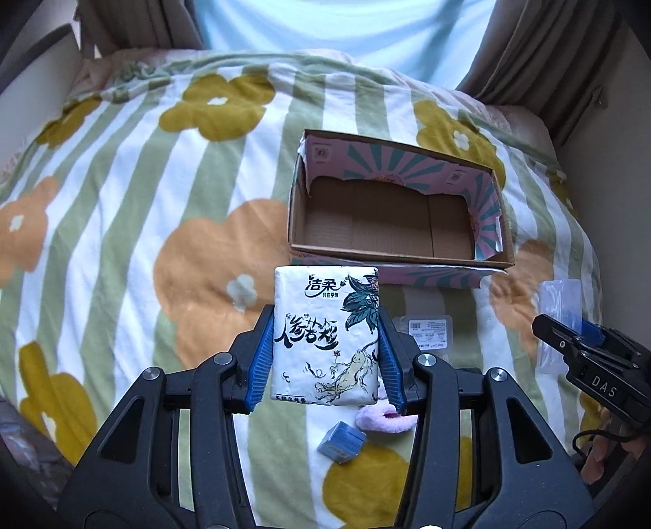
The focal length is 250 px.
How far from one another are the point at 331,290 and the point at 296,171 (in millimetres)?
220

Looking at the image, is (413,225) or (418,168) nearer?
(418,168)

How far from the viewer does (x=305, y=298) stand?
10.5cm

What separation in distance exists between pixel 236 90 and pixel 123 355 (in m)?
0.57

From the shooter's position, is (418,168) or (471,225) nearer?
(418,168)

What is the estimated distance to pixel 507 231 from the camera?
0.30 metres

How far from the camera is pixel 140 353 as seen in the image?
24.1 centimetres

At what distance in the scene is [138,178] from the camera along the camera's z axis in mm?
341

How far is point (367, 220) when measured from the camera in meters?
0.39

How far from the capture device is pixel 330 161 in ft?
1.20

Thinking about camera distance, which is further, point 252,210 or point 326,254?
point 252,210

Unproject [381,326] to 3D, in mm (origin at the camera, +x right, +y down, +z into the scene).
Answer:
(24, 33, 101)

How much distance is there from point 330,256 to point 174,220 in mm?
251

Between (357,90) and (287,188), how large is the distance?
0.33 metres

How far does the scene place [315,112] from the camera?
46.9cm

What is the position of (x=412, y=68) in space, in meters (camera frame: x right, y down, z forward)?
(0.351, -0.731, 0.774)

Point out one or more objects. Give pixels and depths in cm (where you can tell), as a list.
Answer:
- clear case (560, 297)
- open cardboard box (399, 248)
- flat labelled packet (427, 332): 30.4 cm
- white tissue pack (326, 338): 9.8 cm
- small blue box (341, 442): 21.5 cm

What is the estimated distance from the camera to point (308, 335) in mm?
99
